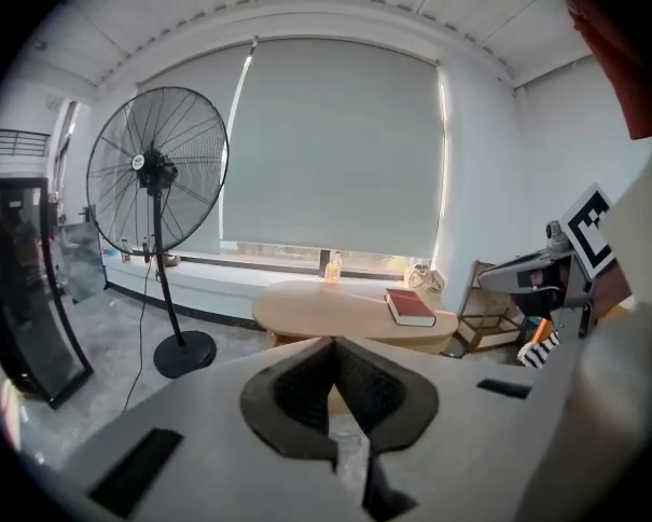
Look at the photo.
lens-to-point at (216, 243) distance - 119 cm
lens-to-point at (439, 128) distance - 97 cm
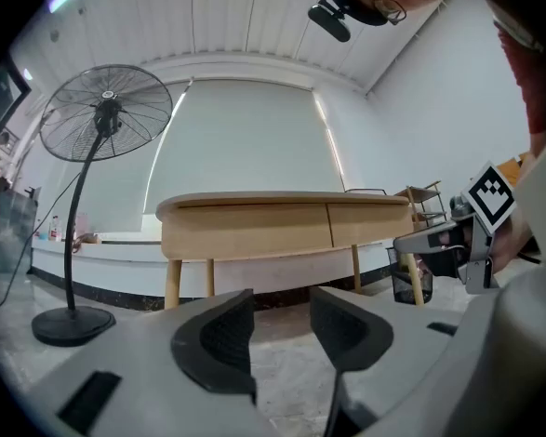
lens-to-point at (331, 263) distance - 84 cm
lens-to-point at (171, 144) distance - 106 cm
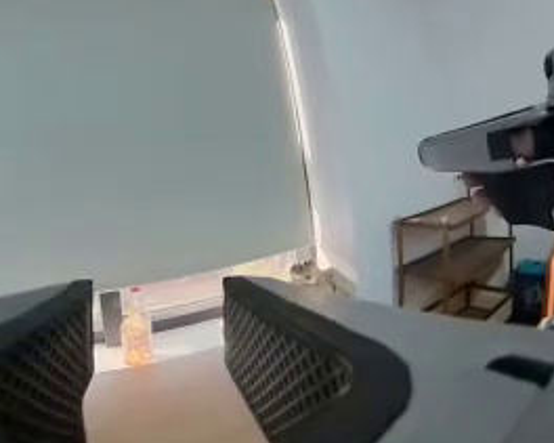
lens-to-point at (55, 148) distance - 85 cm
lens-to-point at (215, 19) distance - 115 cm
